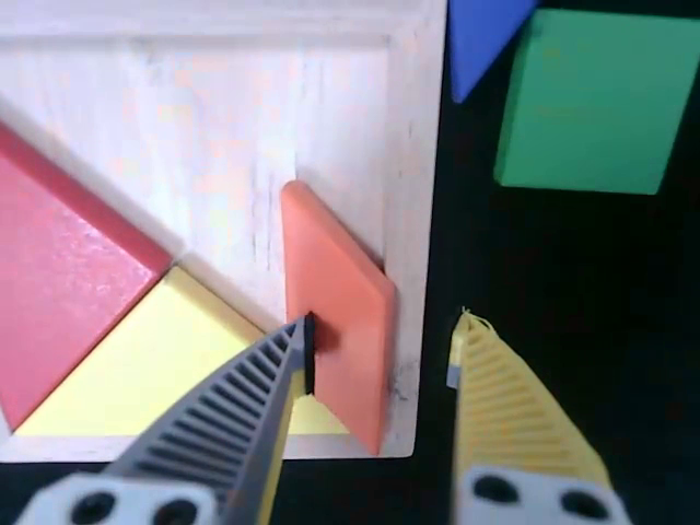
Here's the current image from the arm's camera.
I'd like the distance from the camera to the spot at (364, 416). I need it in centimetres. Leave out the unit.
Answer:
13
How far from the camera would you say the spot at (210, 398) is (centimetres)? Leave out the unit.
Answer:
10
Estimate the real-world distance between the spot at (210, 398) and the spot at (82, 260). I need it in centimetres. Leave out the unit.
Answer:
5
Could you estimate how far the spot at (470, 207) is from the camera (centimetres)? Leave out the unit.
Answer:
11
